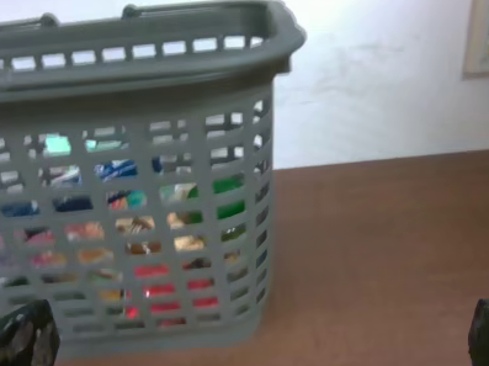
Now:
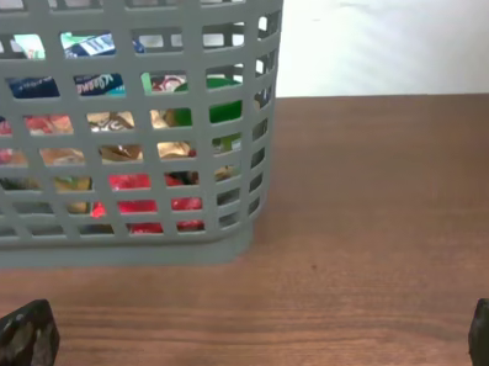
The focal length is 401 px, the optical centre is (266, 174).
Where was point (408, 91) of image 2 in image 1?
[394, 156]
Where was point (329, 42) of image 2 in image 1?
[319, 120]
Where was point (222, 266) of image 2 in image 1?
[238, 346]
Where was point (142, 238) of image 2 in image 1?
[169, 328]
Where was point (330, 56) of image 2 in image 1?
[321, 131]
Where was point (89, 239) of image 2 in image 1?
[124, 332]
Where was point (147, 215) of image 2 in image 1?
[173, 310]
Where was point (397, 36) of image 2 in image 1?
[378, 110]
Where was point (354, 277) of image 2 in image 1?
[352, 349]
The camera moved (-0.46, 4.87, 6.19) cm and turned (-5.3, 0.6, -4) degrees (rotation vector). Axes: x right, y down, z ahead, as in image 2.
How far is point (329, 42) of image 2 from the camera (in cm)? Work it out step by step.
In image 1: (319, 120)
Lens distortion: small
With the camera's turn undone = (319, 120) rotated by (5.3, -0.6, 4) degrees = (321, 86)
Shift in y = 86 - 42 = 44 px
Pixels from centre = 86 - 174 = -88 px
Depth = (focal length * move down - pixels from centre * move ahead) / shift = (401 * 4.87 - (-88) * 6.19) / 44 = (1952.87 - (-544.72)) / 44 = 2497.59 / 44 = 56.8 cm
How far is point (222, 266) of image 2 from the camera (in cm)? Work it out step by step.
In image 1: (238, 346)
Lens distortion: small
With the camera's turn undone = (238, 346) rotated by (5.3, -0.6, 4) degrees = (225, 301)
Shift in y = 301 - 266 = 35 px
Pixels from centre = 301 - 174 = 127 px
Depth = (focal length * move down - pixels from centre * move ahead) / shift = (401 * 4.87 - 127 * 6.19) / 35 = (1952.87 - 786.13) / 35 = 1166.74 / 35 = 33.3 cm
